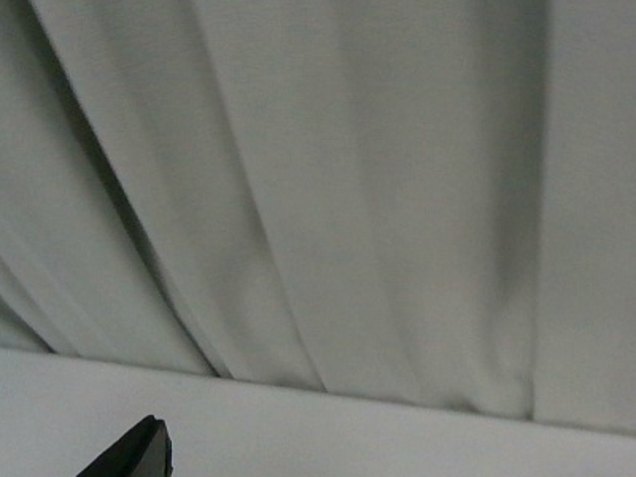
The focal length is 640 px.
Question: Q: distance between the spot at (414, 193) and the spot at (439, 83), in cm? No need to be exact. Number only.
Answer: 5

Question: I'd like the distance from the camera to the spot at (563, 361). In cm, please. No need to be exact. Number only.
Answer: 32

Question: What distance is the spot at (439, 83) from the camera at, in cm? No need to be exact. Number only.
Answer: 25

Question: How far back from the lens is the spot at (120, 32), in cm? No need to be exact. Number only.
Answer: 30

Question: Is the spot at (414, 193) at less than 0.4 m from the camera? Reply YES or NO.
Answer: YES.

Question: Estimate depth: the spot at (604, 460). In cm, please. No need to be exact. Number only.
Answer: 36

